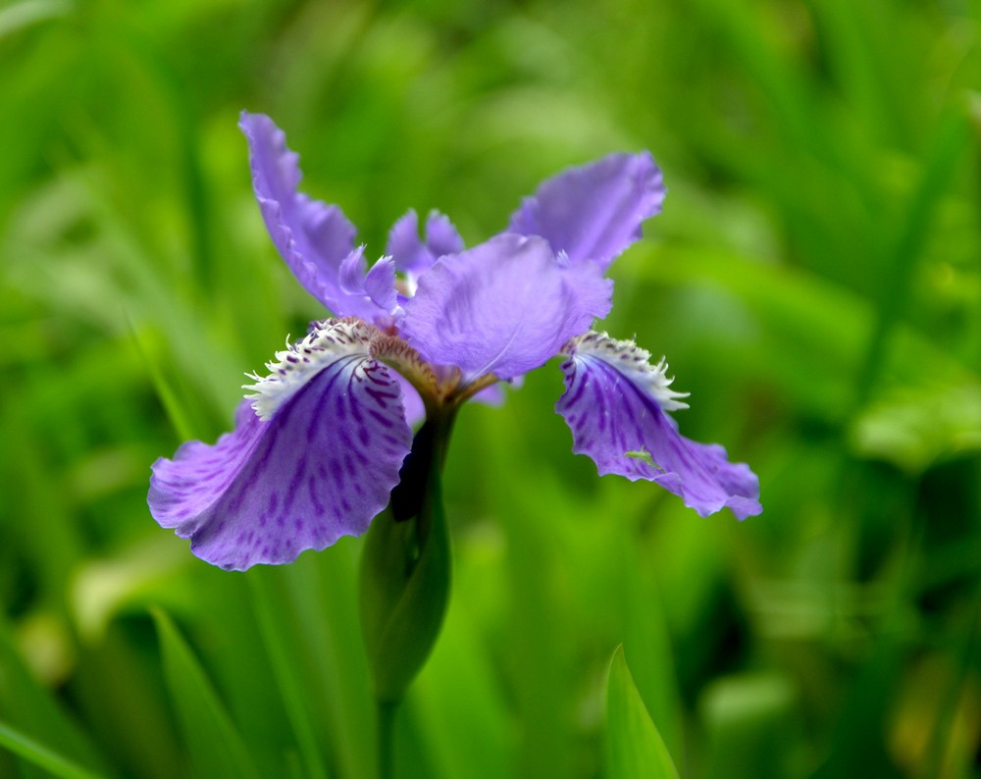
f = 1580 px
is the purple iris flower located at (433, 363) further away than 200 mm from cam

Yes.

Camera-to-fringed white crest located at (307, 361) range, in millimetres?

Somewhere near 255 mm.

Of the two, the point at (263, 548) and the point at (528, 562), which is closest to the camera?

The point at (263, 548) is the nearer one.

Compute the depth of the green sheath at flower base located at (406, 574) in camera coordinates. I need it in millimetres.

Its depth is about 263 mm.

